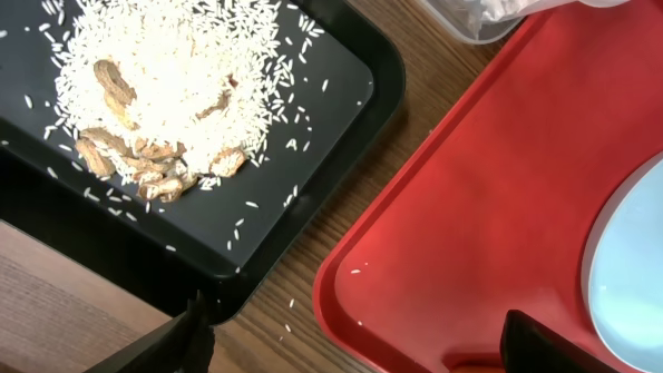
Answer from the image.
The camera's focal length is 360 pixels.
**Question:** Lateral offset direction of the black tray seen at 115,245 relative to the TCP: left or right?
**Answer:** left

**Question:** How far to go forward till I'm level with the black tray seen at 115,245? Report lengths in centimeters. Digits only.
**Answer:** 10.5

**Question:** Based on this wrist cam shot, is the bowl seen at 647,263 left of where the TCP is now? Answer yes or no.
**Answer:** No

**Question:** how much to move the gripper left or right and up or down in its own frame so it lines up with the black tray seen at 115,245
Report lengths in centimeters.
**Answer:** left: 14.1 / down: 4.3

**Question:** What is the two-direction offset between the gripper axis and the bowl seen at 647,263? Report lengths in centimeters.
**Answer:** right: 21.0 / down: 8.1

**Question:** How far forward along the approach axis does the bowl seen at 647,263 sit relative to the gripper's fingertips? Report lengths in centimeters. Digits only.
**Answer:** 14.2

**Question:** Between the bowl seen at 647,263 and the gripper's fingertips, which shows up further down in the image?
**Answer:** The gripper's fingertips

